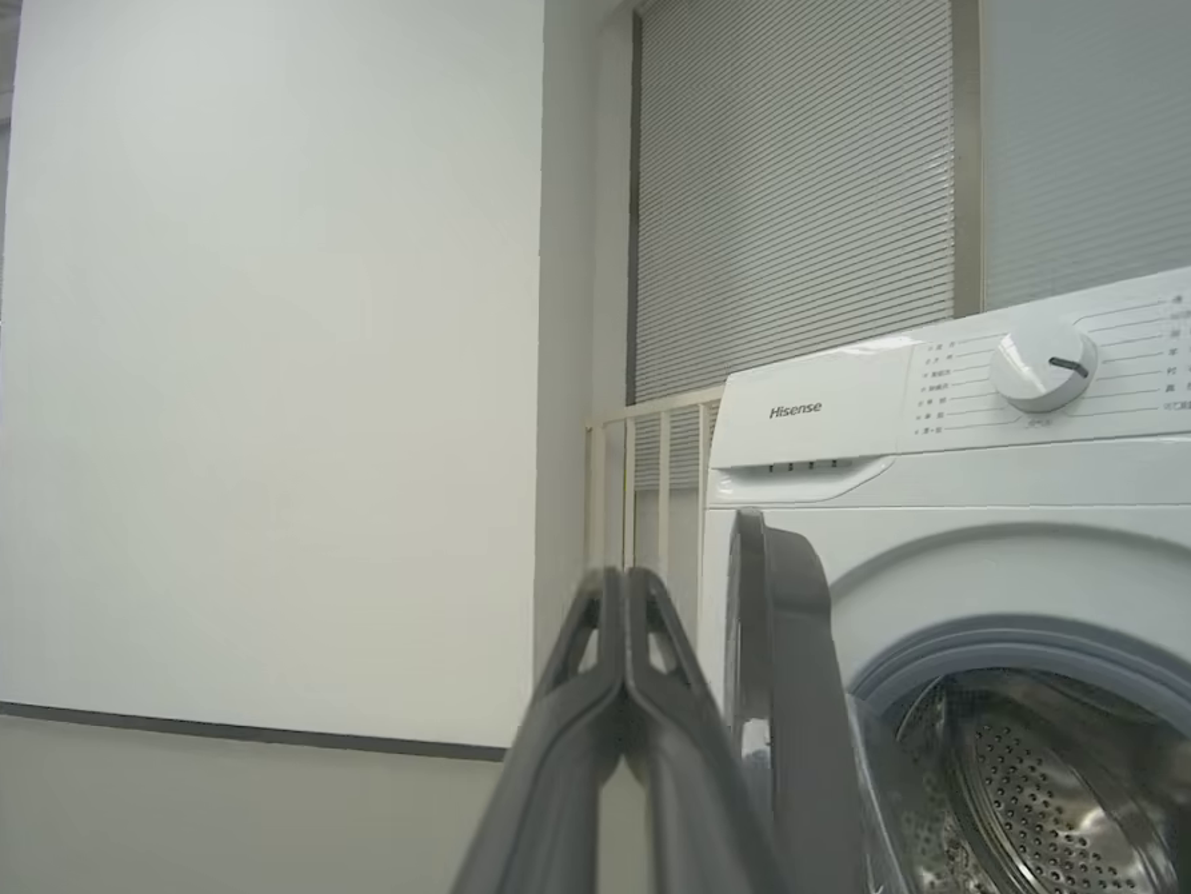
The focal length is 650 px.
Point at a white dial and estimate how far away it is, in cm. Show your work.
Location: (1044, 362)
Endpoints: (1015, 406), (1068, 326)
Span in pixels = √((1068 − 1015)² + (406 − 326)²) = 96 px
True span ≈ 5.1 cm
Depth = focal length × true span / span in pixels = 650 × 5.1 / 96 = 34.5 cm
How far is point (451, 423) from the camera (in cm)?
143.7
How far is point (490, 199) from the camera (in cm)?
140.7
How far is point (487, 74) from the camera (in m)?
1.399
